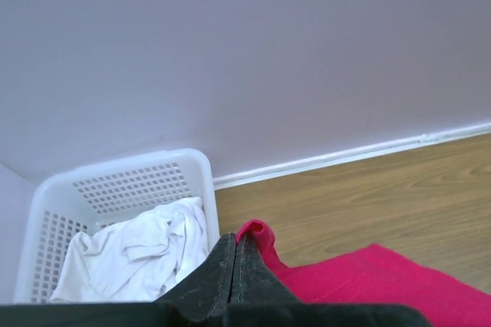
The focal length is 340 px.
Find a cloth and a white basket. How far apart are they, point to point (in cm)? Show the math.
Cloth: at (478, 326), depth ≈ 26.8 cm
White basket: at (90, 198), depth ≈ 52.5 cm
Gap across the image ≈ 45.0 cm
Depth gap = 52.5 − 26.8 = 25.7 cm
Total distance = √(gap across the image² + depth gap²) = √(45.0² + 25.7²) = 51.8 cm
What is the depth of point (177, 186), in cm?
52.4
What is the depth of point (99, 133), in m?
0.435
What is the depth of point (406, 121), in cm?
52.0
